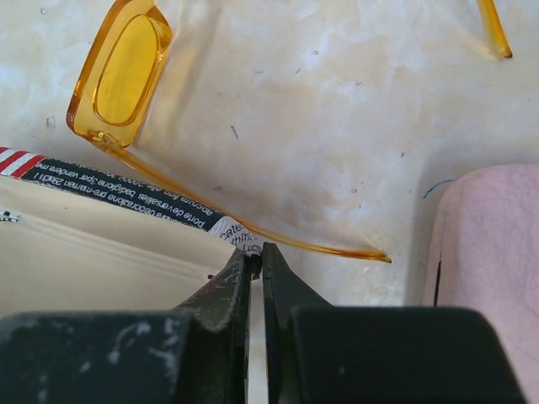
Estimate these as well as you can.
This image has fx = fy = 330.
Horizontally, the pink case at (498, 235) is offset from the gripper to the right.
